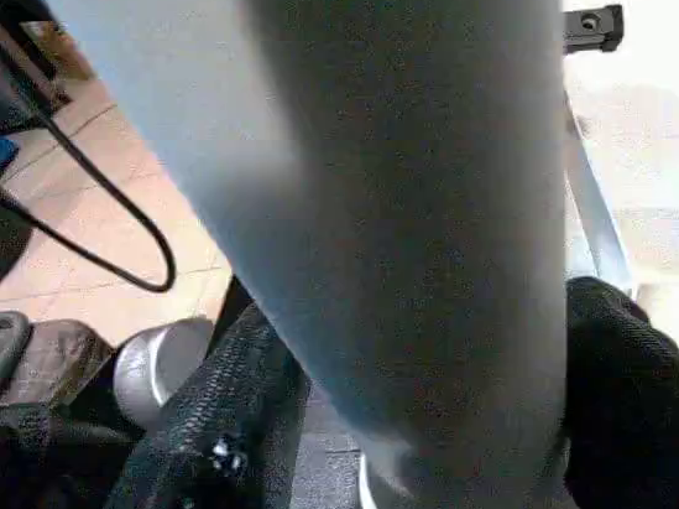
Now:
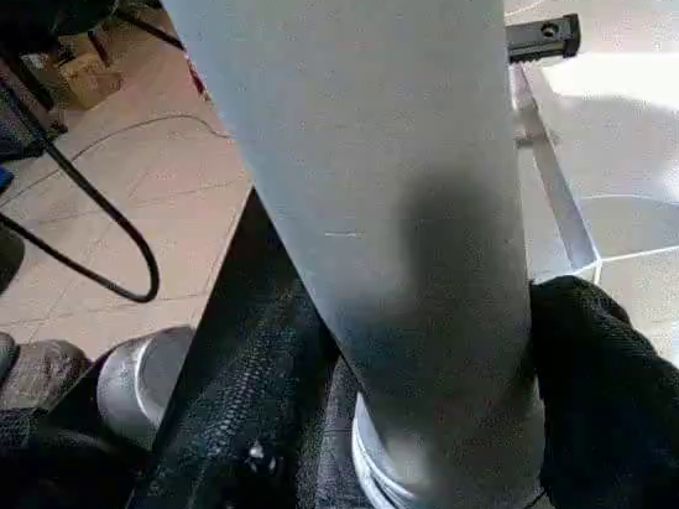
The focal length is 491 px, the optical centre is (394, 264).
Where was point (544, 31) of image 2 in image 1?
[584, 22]
